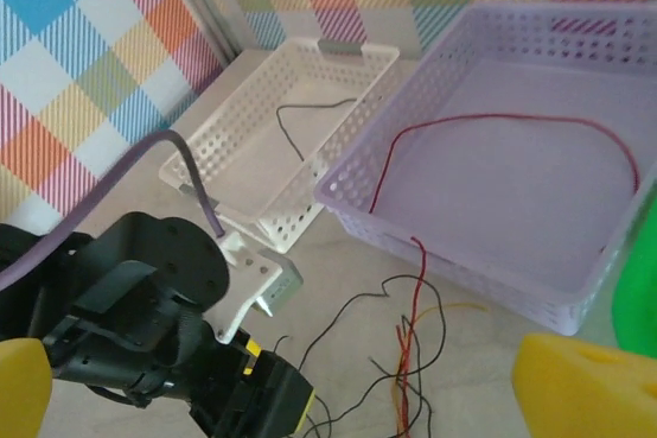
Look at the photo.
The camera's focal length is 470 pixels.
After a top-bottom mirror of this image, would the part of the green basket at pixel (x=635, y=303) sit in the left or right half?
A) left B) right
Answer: B
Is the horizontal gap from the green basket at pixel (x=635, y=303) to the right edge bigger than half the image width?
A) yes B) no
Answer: B
